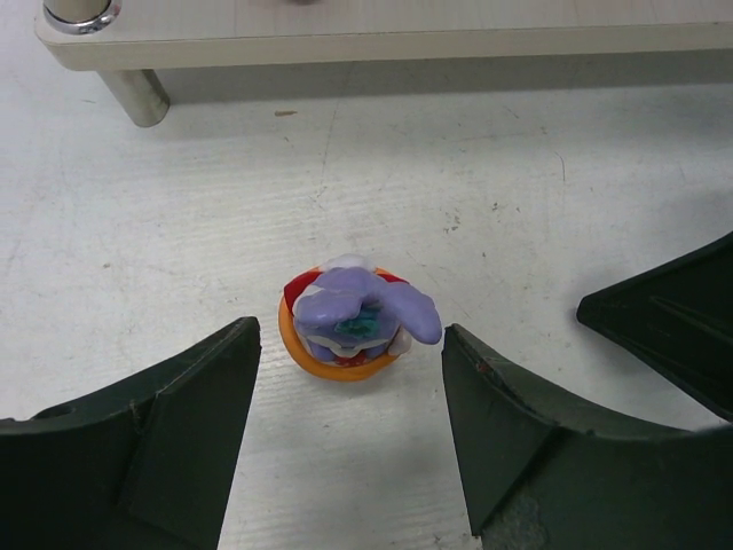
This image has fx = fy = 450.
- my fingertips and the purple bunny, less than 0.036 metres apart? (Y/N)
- Y.
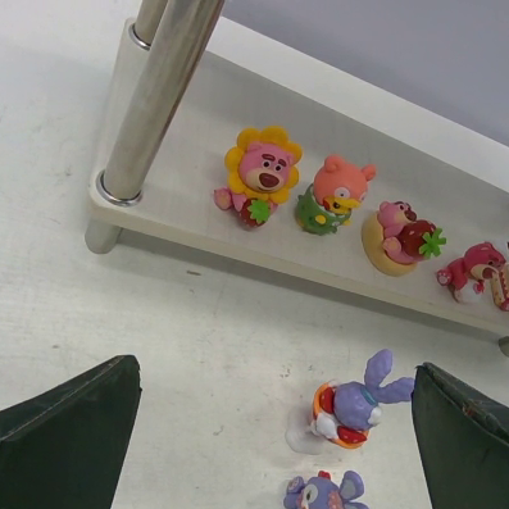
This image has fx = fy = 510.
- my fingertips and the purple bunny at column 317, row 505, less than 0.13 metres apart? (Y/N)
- N.
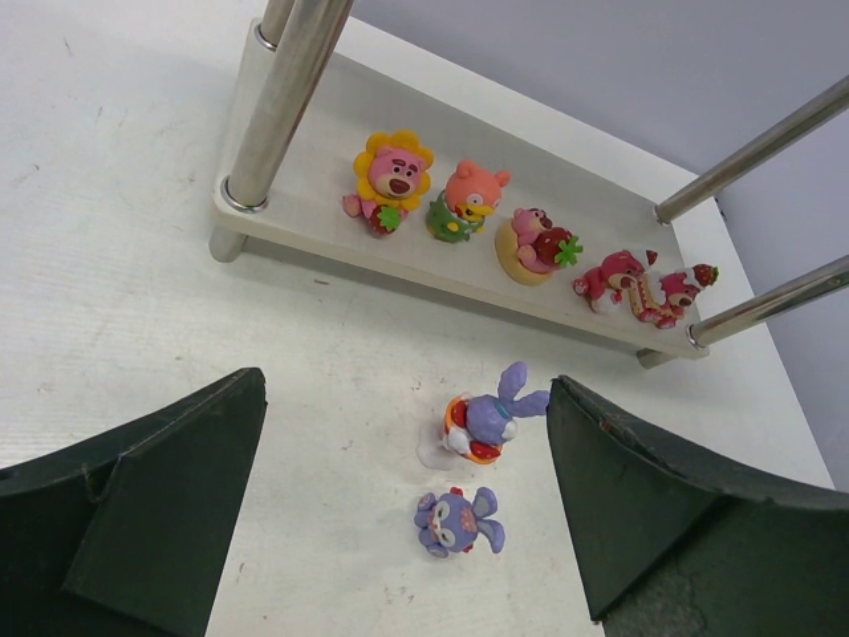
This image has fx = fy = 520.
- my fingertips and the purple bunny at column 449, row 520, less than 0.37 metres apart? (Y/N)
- Y.
